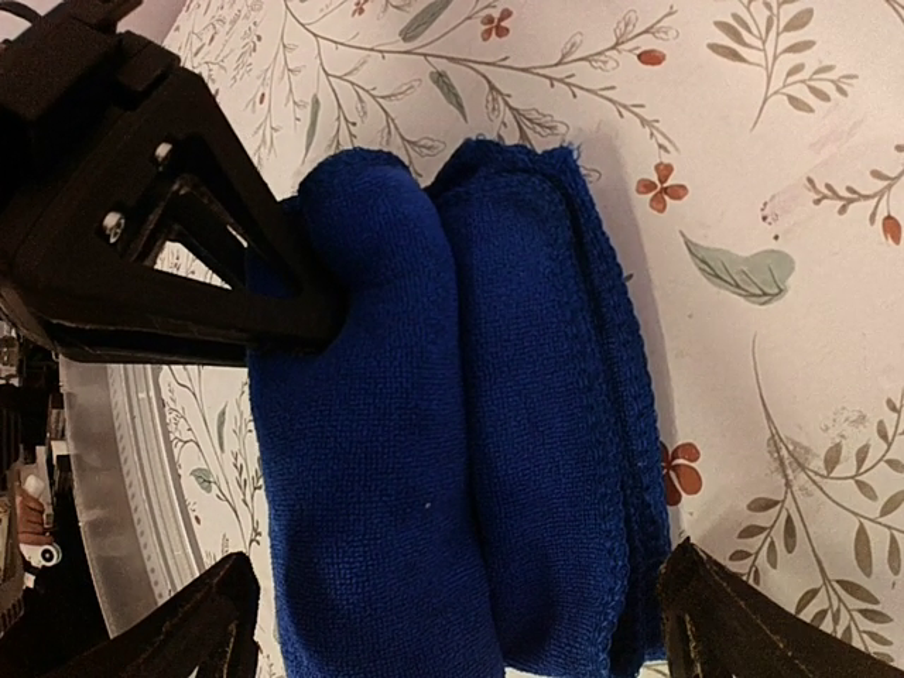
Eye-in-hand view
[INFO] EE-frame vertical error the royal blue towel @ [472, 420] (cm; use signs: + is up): 1.8
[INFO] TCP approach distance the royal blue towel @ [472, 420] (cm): 3.6
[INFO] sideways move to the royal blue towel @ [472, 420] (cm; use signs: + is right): 0.3
